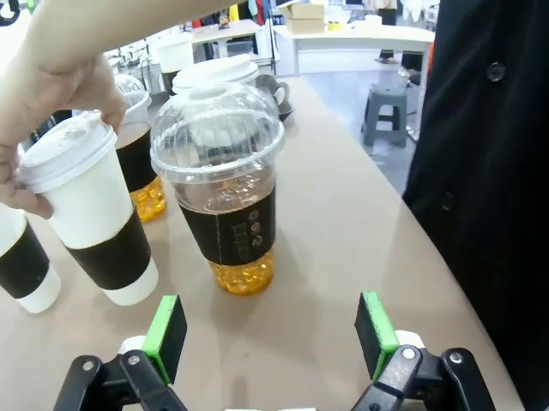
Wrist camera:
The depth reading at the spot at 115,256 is 233 mm.
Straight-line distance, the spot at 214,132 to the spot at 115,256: 144 mm.
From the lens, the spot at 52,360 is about 222 mm away.
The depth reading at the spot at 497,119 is 200 mm.
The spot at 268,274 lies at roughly 275 mm from the camera.
